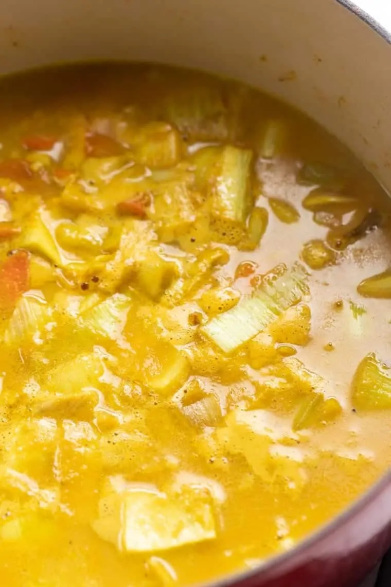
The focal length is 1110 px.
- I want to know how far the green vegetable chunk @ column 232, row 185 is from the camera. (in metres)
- 0.393 m
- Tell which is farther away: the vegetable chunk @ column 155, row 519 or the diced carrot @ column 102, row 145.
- the diced carrot
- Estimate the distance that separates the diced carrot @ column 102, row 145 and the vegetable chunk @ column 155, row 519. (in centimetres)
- 14.6 cm
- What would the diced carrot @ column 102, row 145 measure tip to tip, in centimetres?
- 1.4 cm
